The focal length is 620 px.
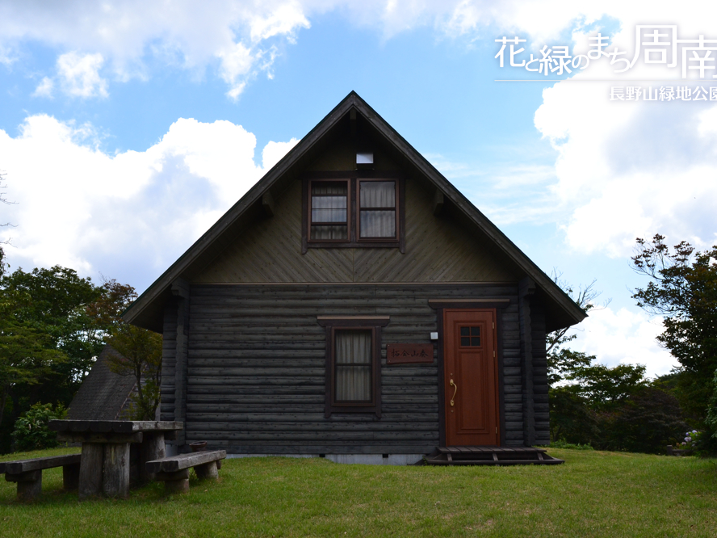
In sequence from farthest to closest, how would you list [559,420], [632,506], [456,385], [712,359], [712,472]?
[559,420] → [712,359] → [456,385] → [712,472] → [632,506]

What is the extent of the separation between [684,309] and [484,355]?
48.7 feet

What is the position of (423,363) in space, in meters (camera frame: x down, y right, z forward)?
(2.08, 1.42, 13.71)

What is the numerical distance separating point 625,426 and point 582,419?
6.14 feet

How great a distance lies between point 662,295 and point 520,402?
1517 cm

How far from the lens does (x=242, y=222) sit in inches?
543

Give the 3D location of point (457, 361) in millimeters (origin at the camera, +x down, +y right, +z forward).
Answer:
(2021, 2161, 13687)

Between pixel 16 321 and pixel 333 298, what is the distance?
2562 cm

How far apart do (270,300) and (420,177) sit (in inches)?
171

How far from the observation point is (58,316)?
134 ft

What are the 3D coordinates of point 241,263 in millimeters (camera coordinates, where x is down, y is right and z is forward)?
(-119, -2634, 14043)

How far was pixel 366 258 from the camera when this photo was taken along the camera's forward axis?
46.3 ft

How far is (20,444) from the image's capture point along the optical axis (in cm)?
2289

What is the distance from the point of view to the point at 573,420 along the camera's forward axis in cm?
2847

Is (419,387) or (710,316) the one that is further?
(710,316)

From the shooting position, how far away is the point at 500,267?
550 inches

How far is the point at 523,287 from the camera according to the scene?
13429 millimetres

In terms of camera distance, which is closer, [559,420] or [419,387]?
[419,387]

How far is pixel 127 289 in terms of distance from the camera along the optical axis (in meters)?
36.4

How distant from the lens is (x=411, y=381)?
1367 cm

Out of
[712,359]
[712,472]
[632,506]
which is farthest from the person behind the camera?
[712,359]

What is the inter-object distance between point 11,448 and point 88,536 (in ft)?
103

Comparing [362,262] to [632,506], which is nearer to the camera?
[632,506]
